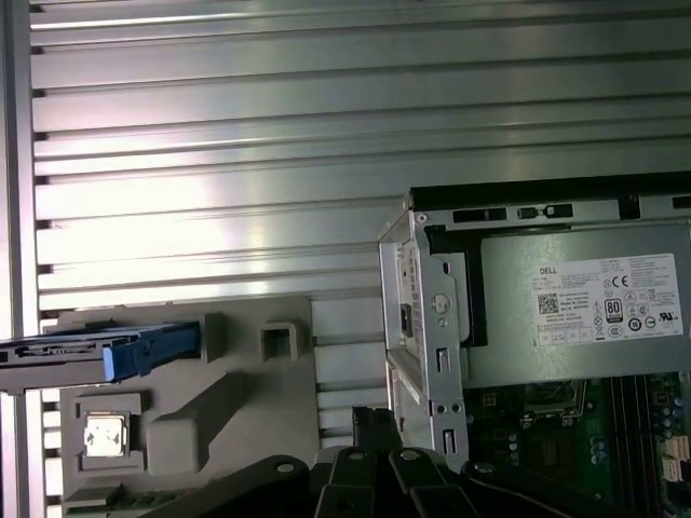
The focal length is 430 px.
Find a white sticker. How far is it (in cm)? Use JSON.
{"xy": [610, 295], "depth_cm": 21.9}
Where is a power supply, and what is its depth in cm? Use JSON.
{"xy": [506, 325], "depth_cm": 21.7}
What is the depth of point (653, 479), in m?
0.35
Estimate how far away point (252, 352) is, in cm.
36.5
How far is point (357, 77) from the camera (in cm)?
38.4
